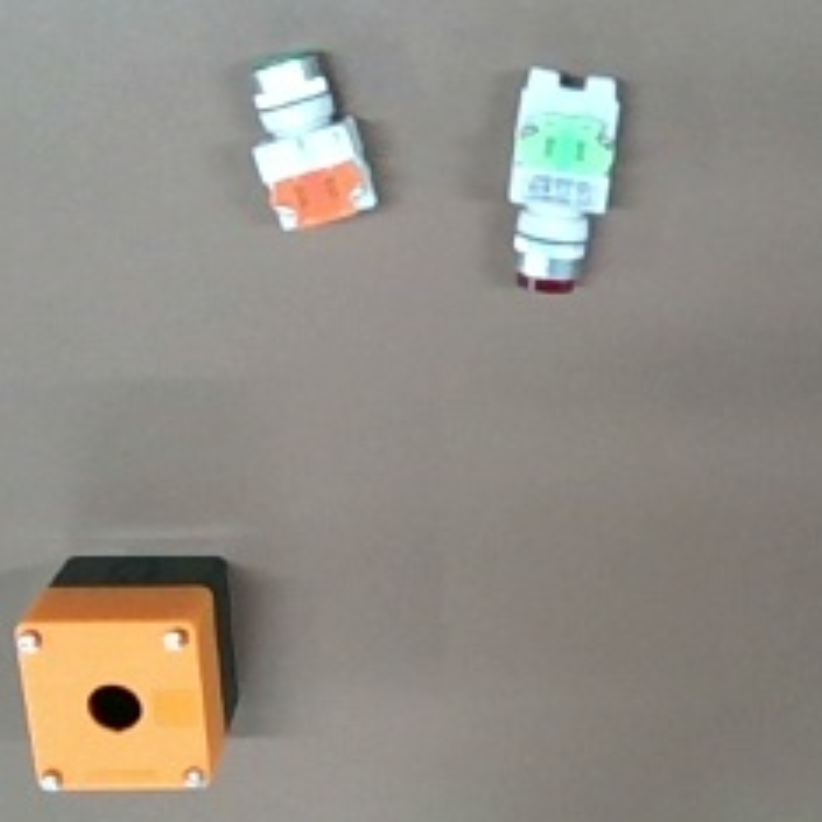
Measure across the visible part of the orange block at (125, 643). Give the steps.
Real span ≈ 9.6 cm
Endpoints: (125, 557), (125, 788)
Apparent span = 788 - 557 = 231 px
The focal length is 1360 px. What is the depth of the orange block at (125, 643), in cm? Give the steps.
Distance from the camera = focal length * real span / apparent span = 1360 * 9.6 / 231 = 56.5 cm
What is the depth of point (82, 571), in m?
0.58
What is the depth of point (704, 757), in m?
0.63
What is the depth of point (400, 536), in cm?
58.9
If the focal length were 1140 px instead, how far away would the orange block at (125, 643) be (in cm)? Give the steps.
Distance from the camera = focal length * real span / apparent span = 1140 * 9.6 / 231 = 47.4 cm
